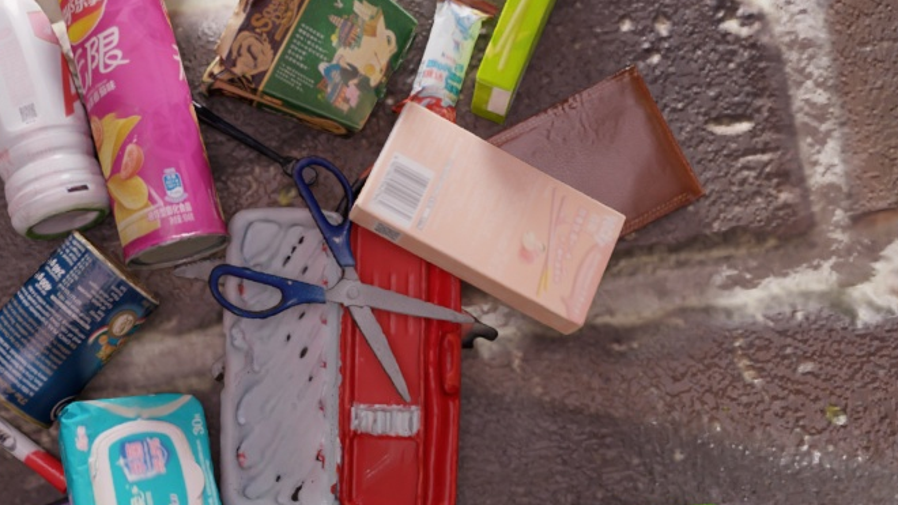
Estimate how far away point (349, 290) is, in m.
0.82
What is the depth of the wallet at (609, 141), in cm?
82.2
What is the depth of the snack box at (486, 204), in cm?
77.4
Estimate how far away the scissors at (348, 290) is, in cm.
78.1
